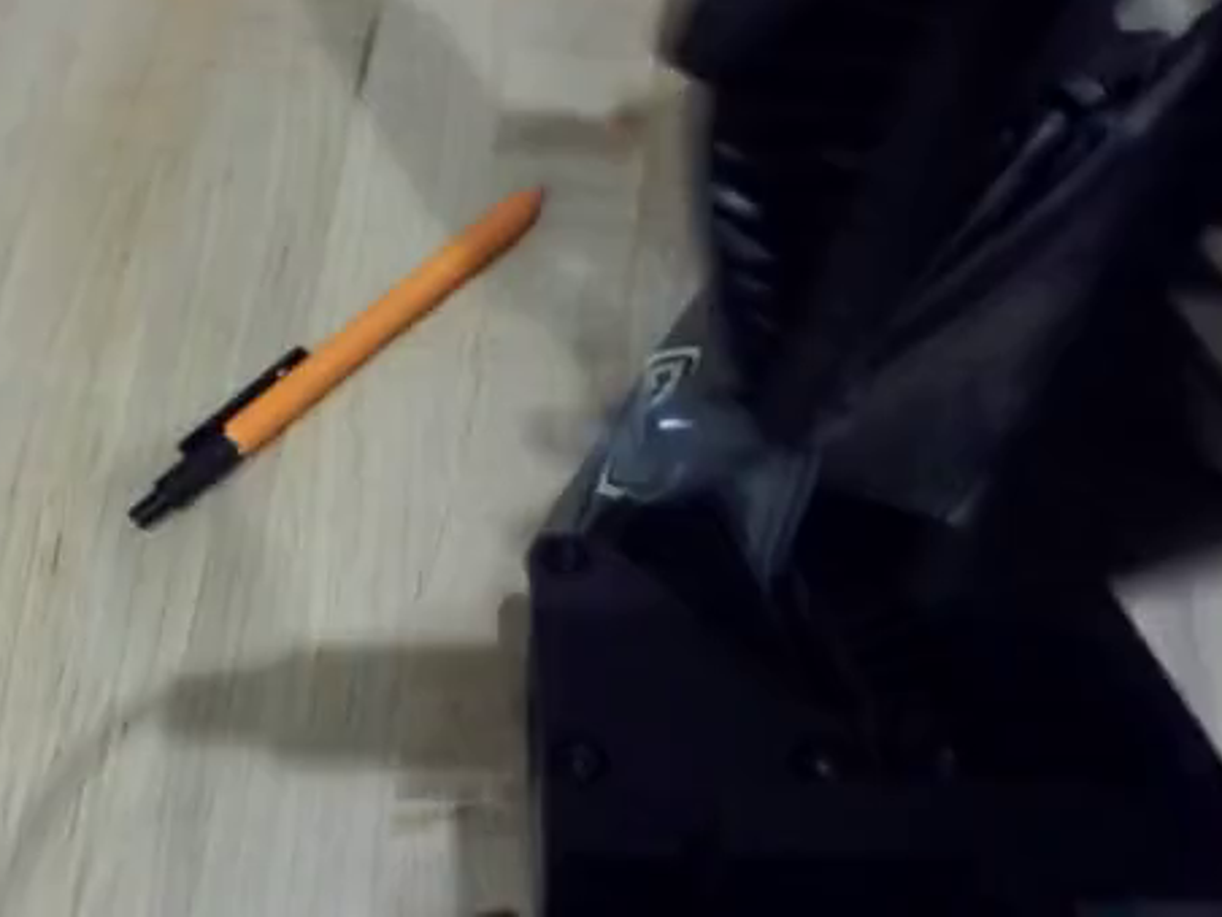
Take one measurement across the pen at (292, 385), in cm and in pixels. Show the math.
True span ≈ 14.5 cm
Edge pixels: (130, 517), (534, 190)
Apparent span = √((534 − 130)² + (517 − 190)²) = 520 px
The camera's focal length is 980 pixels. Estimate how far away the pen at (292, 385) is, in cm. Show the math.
Depth = focal length × true span / apparent span = 980 × 14.5 / 520 = 27.3 cm
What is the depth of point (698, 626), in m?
0.148
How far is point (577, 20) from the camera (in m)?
0.315
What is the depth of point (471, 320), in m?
0.285
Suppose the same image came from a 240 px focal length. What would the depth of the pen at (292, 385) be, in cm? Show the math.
Depth = focal length × true span / apparent span = 240 × 14.5 / 520 = 6.7 cm
